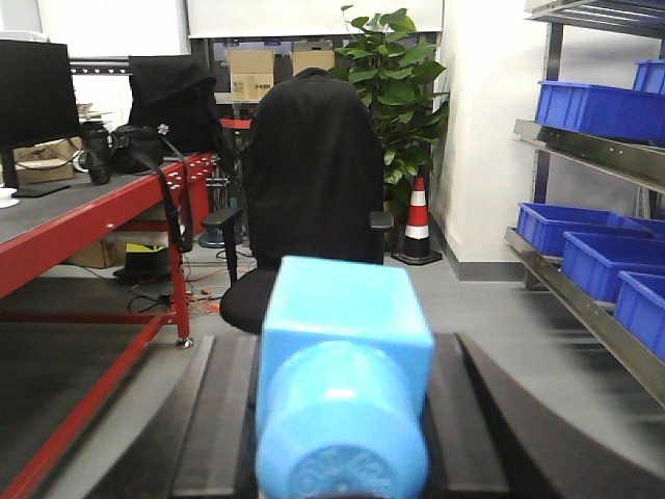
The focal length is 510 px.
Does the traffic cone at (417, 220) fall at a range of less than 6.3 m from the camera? yes
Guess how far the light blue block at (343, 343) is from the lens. roughly 0.08 m
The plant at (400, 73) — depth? roughly 2.72 m
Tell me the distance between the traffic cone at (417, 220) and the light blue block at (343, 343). roughly 2.98 m
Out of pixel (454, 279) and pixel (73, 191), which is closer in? pixel (73, 191)
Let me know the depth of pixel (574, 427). roughly 0.08 m
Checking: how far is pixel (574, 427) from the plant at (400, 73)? roughly 2.80 m
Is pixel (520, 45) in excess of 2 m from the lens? yes
